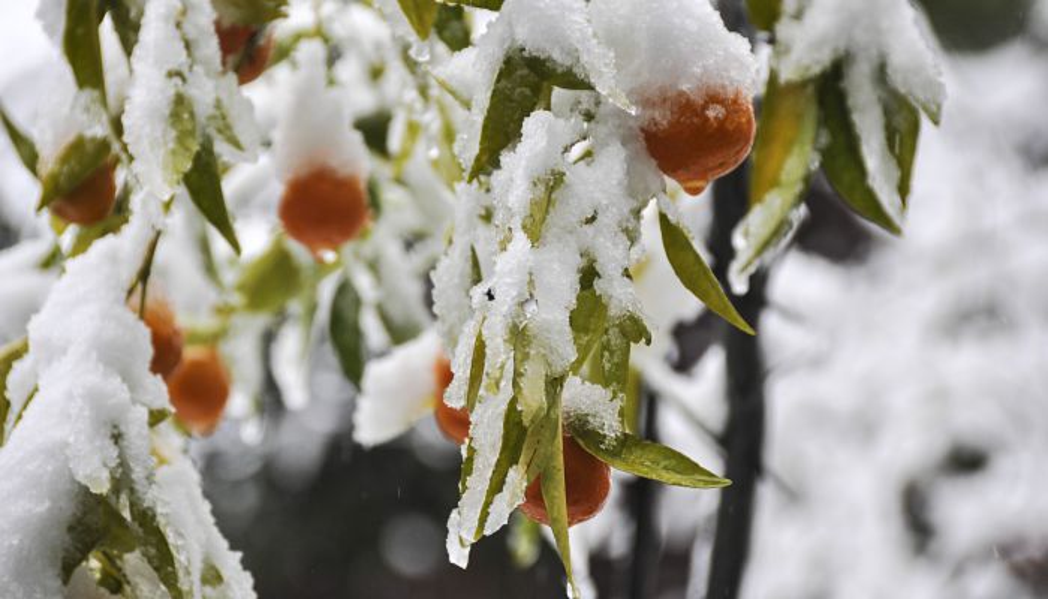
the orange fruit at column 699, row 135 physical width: 1.5 inches
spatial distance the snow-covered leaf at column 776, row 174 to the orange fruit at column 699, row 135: 3.3 inches
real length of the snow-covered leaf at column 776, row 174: 3.3 inches
